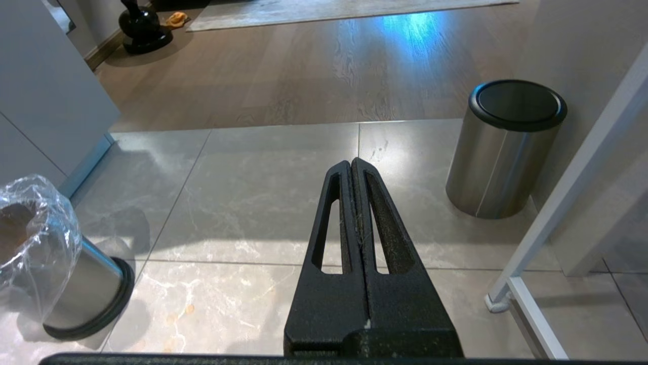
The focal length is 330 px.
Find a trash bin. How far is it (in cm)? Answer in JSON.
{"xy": [516, 112], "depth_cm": 72.3}
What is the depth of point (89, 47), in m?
1.785
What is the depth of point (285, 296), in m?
0.798
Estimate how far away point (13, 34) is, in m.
0.886
